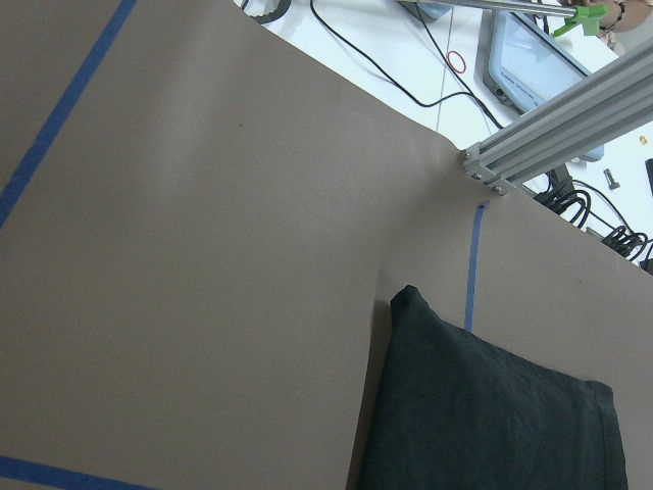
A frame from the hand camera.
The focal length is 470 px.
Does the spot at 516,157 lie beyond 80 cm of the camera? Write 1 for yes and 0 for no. 0
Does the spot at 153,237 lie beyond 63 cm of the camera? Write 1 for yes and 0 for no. 0
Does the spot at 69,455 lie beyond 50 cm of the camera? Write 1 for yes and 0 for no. 0
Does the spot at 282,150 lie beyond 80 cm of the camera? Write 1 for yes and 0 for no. 0
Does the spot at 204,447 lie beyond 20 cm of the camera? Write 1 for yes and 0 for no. 1
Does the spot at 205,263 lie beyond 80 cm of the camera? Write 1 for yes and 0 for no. 0
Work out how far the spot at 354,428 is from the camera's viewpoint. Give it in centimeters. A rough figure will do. Around 38 cm
